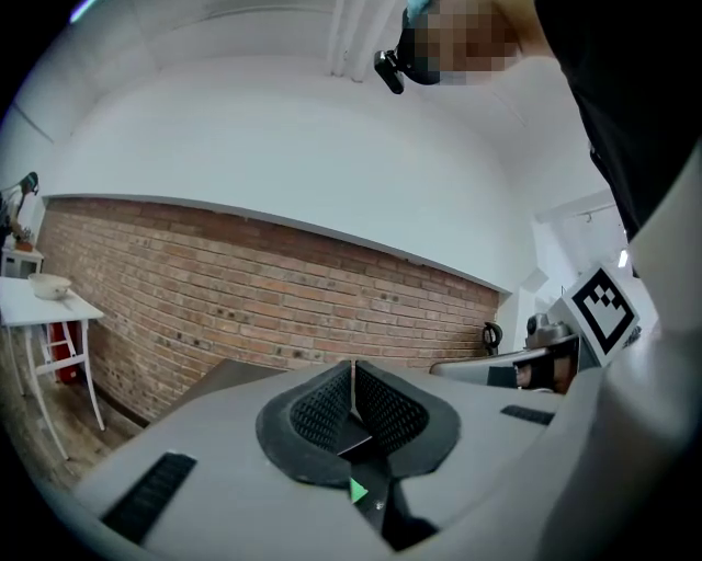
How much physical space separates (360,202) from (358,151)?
0.315 meters

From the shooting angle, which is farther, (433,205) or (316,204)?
(433,205)

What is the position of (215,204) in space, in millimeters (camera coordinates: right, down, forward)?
(-577, -313, 555)

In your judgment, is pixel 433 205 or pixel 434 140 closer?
pixel 433 205

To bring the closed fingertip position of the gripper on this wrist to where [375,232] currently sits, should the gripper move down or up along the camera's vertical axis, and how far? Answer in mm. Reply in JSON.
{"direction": "up", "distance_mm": 256}

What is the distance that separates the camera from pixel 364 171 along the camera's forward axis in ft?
2.432

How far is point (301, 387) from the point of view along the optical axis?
0.215 ft

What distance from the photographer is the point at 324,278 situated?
30.77 inches

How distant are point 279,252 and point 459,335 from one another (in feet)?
4.013

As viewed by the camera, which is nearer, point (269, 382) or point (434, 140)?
point (269, 382)

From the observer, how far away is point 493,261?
0.968 m

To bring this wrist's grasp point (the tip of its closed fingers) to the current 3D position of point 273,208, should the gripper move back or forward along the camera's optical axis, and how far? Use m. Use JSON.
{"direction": "forward", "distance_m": 0.505}

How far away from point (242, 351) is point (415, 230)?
101.4 cm

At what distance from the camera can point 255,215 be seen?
0.631 metres

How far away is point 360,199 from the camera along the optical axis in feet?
2.364

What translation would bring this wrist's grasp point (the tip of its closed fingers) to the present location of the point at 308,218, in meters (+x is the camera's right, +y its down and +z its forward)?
(-0.182, -0.298, 0.542)

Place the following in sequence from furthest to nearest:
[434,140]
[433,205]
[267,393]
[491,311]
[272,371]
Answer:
[491,311]
[434,140]
[433,205]
[272,371]
[267,393]

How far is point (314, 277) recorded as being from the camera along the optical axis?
77.0 centimetres

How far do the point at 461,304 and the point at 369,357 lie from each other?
2.421 ft

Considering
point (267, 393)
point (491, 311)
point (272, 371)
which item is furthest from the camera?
point (491, 311)

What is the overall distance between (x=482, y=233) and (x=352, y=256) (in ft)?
3.058

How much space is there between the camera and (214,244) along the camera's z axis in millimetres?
651

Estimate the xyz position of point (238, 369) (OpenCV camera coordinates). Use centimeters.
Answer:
(-47.0, 38.9, 56.1)

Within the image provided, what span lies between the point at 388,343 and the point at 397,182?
0.863 m

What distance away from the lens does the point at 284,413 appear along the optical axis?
47 mm

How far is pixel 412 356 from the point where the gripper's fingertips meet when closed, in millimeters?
932

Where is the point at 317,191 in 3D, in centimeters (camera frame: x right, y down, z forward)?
(-14.6, -38.0, 67.0)
